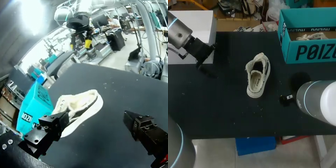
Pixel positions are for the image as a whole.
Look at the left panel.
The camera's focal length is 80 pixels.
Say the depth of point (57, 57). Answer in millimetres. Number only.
2547

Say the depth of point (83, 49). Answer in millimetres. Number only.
3062

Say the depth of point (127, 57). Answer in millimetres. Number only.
1527

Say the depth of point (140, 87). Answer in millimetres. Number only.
216

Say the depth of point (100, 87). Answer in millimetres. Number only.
331

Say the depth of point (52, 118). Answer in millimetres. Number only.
73

